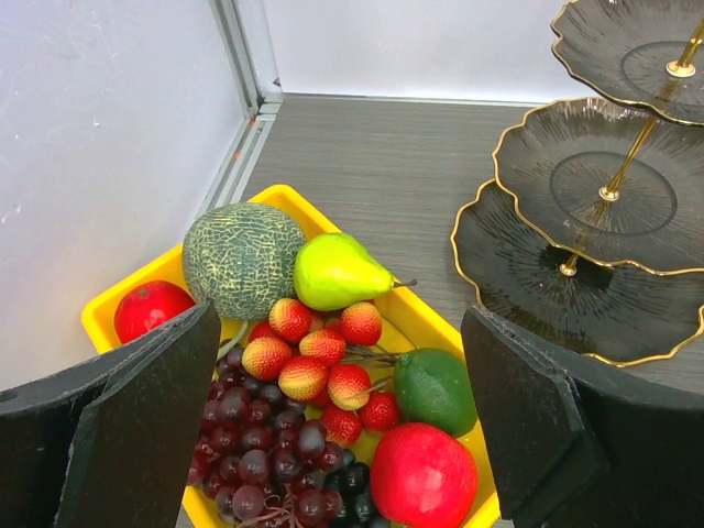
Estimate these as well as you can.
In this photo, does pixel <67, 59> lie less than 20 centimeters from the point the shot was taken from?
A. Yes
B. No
B. No
